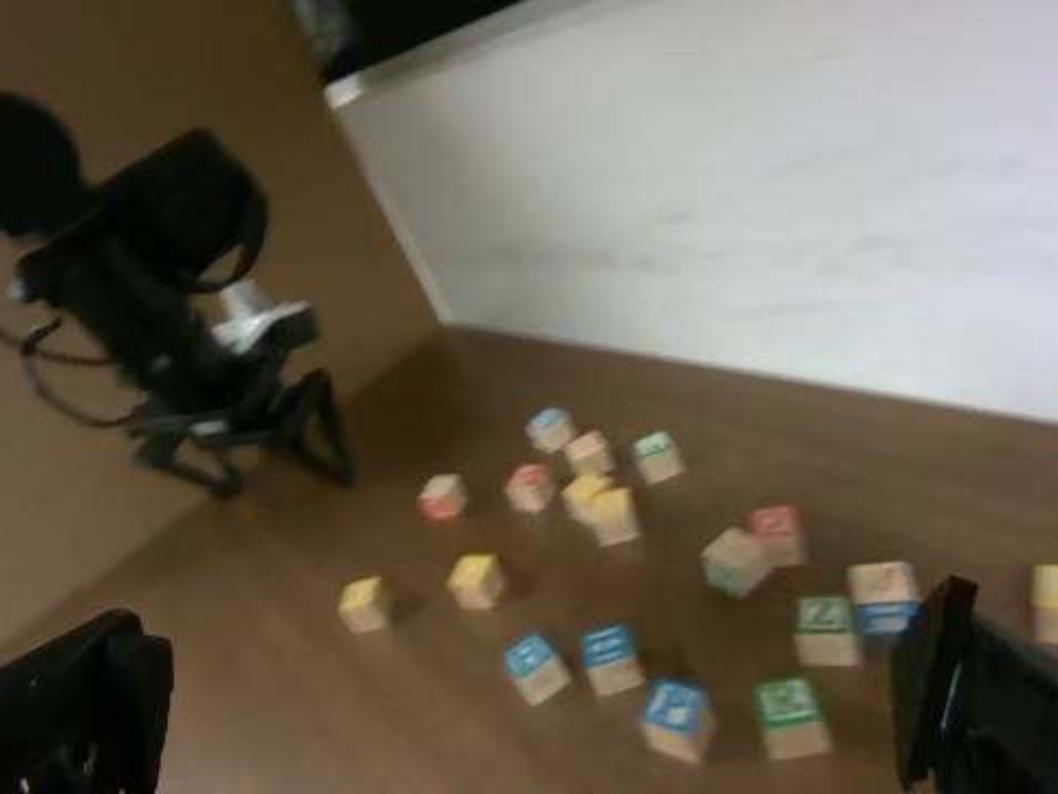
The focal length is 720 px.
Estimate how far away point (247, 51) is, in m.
0.953
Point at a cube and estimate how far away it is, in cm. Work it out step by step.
Position in the image: (677, 720)
Endpoints: (644, 708), (713, 731)
Apparent size = sqrt((713 - 644)^2 + (731 - 708)^2) = 73 px
True size: about 4.2 cm
Depth = focal length * true size / apparent size = 720 * 4.2 / 73 = 41.4 cm
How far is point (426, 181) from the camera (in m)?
0.975
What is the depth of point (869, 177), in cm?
52.3
